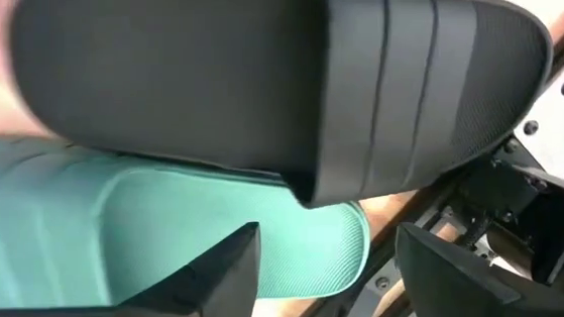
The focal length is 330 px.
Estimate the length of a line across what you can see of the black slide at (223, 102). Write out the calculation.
Real span ≈ 26.5 cm
Edge pixels: (27, 102), (531, 102)
Span in pixels = 531 − 27 = 504 px
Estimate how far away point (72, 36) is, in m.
0.155
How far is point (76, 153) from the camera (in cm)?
16.5
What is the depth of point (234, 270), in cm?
7.1
